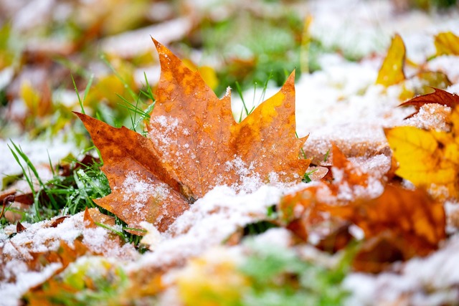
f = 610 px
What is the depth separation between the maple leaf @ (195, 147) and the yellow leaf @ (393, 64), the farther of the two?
The camera's distance to the yellow leaf @ (393, 64) is greater than its distance to the maple leaf @ (195, 147) by 122 mm.
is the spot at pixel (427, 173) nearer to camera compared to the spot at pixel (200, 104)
yep
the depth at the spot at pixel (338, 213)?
In camera coordinates, the spot at pixel (338, 213) has a depth of 309 mm.
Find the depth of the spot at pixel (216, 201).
Measured from the camera, the spot at pixel (216, 201) is 352 mm away.
